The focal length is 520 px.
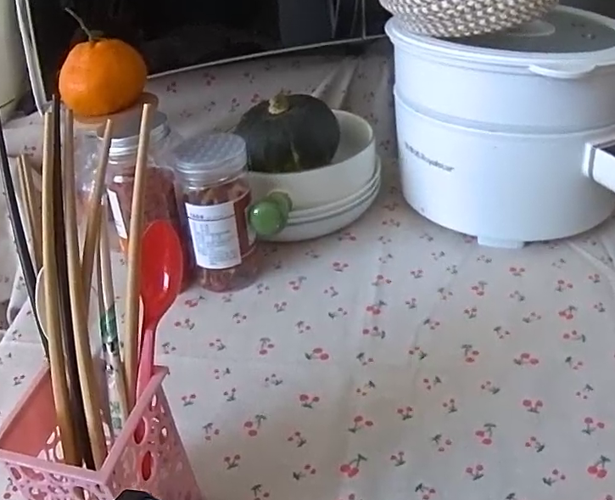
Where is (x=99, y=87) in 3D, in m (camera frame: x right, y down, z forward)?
(-0.194, -0.147, 0.539)

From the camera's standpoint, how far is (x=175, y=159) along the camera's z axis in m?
0.483

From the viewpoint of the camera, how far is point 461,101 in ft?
1.578

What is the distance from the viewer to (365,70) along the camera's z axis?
2.591 feet

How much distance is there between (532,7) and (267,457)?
38.4cm

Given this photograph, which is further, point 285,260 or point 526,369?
point 285,260

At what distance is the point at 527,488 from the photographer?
0.333 meters

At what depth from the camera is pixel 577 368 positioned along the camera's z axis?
0.411m

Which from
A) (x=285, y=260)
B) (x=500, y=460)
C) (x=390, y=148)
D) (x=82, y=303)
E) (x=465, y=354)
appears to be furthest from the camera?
(x=390, y=148)

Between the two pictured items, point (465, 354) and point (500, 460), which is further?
point (465, 354)

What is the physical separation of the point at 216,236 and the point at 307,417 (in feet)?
0.558

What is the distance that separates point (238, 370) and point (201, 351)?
0.126 ft

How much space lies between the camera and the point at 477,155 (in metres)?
0.499

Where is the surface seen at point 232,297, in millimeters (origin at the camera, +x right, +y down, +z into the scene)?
(-63, 39, 524)

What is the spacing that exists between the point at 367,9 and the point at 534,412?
514 mm

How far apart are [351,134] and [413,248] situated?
133 mm

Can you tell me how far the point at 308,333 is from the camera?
1.565ft

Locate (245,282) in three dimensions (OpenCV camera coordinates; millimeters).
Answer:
(-54, 27, 540)

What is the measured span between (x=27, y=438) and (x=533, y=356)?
0.341m

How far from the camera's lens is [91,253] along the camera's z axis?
0.300 m

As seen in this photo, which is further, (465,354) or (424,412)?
(465,354)

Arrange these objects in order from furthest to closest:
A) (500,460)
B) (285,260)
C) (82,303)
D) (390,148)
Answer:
(390,148) → (285,260) → (500,460) → (82,303)

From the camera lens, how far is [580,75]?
1.371ft
